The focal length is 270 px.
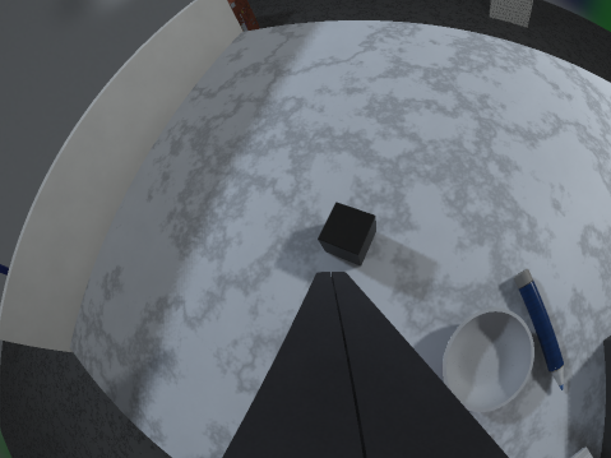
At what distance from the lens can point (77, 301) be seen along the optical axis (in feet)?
0.996

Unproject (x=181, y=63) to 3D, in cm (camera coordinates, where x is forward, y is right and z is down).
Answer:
(39.0, -22.8, -30.8)

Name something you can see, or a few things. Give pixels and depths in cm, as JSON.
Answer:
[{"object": "bowl", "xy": [489, 359], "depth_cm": 16.4}, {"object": "cube", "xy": [348, 234], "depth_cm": 20.5}, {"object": "marker", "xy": [541, 324], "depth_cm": 15.0}]

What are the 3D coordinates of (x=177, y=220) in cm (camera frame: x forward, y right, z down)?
(30.6, -15.9, -1.1)

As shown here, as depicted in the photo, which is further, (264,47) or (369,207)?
(264,47)

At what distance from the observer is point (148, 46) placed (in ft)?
1.029

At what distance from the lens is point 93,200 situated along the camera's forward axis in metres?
0.314

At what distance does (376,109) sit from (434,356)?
27.3 cm

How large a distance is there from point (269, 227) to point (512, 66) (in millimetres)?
436

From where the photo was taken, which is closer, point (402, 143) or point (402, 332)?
point (402, 332)

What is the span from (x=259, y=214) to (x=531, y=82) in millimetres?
436

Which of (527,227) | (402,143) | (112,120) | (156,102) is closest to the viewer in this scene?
(527,227)

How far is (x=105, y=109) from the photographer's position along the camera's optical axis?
28.9cm

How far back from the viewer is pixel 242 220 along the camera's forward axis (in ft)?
0.916

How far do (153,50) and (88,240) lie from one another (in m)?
0.331

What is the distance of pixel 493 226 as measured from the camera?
207 millimetres

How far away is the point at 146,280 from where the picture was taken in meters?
0.286

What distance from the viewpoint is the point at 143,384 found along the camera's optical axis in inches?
9.17
